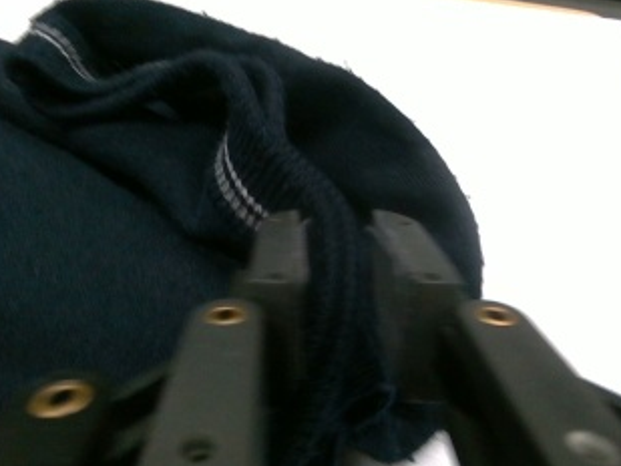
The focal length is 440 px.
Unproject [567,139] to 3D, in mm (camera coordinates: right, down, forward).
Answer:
(148, -54, 253)

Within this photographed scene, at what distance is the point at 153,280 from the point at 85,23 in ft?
0.37

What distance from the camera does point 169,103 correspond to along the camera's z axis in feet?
0.53

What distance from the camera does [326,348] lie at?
0.09 meters

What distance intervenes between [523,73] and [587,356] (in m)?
0.23

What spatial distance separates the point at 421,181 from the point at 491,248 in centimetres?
6.9

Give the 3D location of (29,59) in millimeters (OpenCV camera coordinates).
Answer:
(-105, -65, 160)

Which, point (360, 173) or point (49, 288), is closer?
point (49, 288)

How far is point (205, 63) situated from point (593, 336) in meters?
0.17

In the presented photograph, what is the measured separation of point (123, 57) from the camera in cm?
17.6

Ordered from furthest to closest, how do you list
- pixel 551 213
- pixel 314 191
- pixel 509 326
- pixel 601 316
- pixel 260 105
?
pixel 551 213 → pixel 601 316 → pixel 260 105 → pixel 314 191 → pixel 509 326

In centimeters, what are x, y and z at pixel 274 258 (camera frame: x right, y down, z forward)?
(-0.7, 0.5, 8.7)

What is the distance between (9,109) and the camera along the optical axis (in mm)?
172

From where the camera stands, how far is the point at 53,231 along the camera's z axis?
133 millimetres

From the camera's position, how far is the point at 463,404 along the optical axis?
68mm

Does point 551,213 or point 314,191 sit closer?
point 314,191

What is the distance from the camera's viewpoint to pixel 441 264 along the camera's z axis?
83 millimetres

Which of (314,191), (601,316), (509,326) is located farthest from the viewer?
(601,316)

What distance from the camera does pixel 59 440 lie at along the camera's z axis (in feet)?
0.17

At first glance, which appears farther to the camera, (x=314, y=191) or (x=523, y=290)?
(x=523, y=290)

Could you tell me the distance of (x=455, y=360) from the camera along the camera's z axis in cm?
7.0

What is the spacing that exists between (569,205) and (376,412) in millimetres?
168

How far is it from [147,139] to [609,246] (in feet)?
0.66
